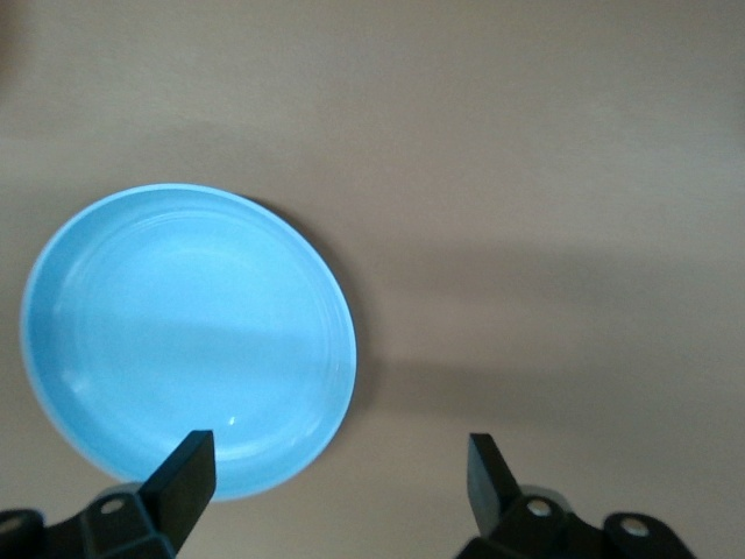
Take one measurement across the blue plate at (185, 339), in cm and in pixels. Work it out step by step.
Physical span ≈ 20.0 cm
Edge pixels: (22, 303), (356, 375)
Span in the image = sqrt((356 - 22)^2 + (375 - 303)^2) = 342 px
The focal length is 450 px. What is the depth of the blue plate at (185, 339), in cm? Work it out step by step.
Distance = focal length * physical span / span in the image = 450 * 20.0 / 342 = 26.3 cm
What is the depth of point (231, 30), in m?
0.25
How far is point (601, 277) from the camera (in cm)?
27.5
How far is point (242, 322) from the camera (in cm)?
28.1
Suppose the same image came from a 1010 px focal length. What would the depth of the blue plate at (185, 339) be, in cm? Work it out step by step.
Distance = focal length * physical span / span in the image = 1010 * 20.0 / 342 = 59.1 cm
